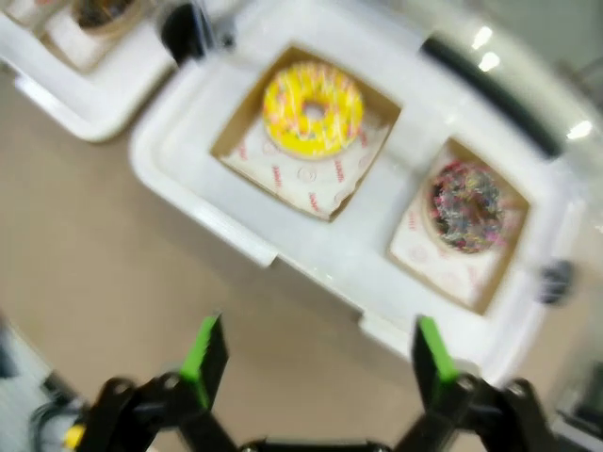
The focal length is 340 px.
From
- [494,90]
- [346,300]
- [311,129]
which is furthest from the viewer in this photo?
[346,300]

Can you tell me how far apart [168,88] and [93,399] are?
35.5 centimetres

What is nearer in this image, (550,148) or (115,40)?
(550,148)

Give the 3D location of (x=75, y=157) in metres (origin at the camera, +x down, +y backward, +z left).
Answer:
(-0.084, -0.314, 0.250)

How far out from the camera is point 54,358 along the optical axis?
0.990 ft

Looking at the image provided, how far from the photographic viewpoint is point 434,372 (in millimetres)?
101

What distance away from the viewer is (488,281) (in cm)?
32.4

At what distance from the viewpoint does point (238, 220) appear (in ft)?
1.03

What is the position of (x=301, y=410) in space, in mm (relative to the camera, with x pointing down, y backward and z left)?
(181, -320, 1)

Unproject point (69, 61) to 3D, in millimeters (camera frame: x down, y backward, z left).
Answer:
(-211, -311, 285)

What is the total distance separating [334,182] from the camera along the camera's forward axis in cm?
32.2

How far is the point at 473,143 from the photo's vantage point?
1.122ft

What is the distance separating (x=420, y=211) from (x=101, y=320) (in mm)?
343

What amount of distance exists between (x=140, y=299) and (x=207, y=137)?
17.5cm

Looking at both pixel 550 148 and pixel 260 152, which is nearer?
pixel 550 148

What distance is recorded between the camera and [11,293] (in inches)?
11.83

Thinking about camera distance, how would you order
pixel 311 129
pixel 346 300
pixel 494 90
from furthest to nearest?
1. pixel 346 300
2. pixel 311 129
3. pixel 494 90

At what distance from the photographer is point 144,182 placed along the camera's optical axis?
0.29 metres

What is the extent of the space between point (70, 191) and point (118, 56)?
162 millimetres

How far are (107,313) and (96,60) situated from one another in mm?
288

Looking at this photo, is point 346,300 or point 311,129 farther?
point 346,300

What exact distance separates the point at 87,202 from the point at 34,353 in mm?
198

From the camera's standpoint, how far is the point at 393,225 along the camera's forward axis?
1.069ft
